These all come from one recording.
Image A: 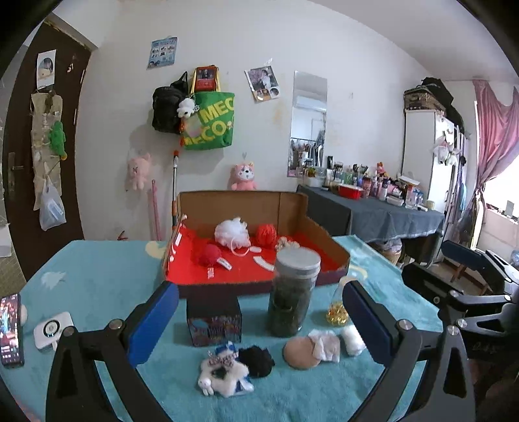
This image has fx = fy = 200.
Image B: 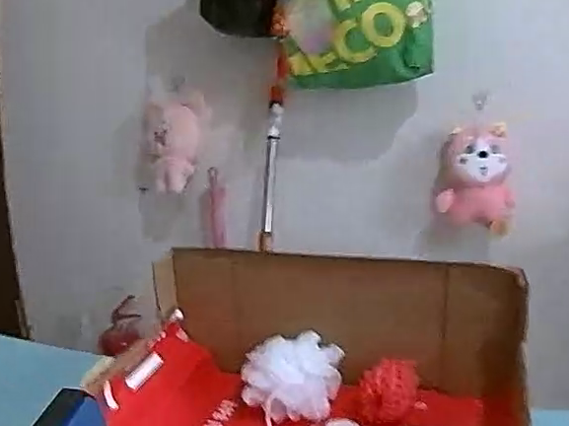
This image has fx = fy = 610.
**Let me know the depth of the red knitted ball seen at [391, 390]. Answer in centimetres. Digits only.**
50.9

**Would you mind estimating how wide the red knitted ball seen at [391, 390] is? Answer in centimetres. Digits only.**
5.5

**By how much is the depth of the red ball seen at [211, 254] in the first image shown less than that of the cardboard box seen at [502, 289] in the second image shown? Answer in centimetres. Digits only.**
12.3

